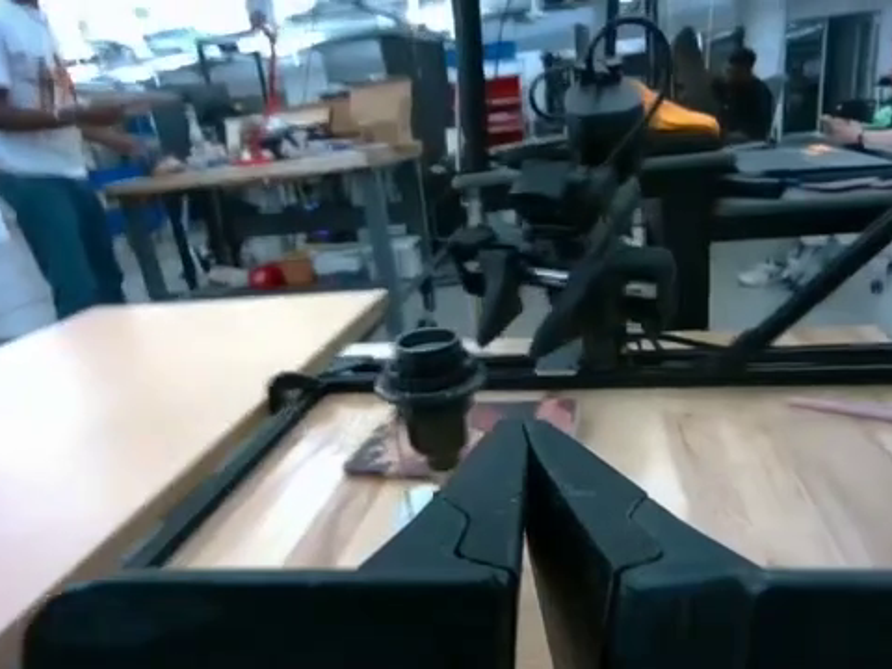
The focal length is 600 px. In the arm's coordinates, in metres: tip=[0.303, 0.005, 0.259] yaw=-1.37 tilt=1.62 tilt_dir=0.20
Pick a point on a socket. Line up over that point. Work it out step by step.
Socket: pixel (430, 372)
Where the gripper would land: below the picture
Error right in the picture ≈ -0.032 m
Error up in the picture ≈ 0.168 m
Picture right, in the arm's axes = (cos(yaw), sin(yaw)) = (cos(-1.37), sin(-1.37)) = (0.199, -0.980)
Picture up, in the arm's axes = (-sin(yaw), cos(yaw)) = (0.980, 0.199)
Move = error right × picture right + error up × picture up = -0.032 × (0.199, -0.980) + 0.168 × (0.980, 0.199) = (0.158, 0.065) m
Goal = tip + move = (0.303, 0.005) + (0.158, 0.065) = (0.461, 0.070) m
Length of the move = √(0.158² + 0.065²) = 0.171 m
Lined up already (within 0.02 m)? 0.171 ≥ 0.02, so no
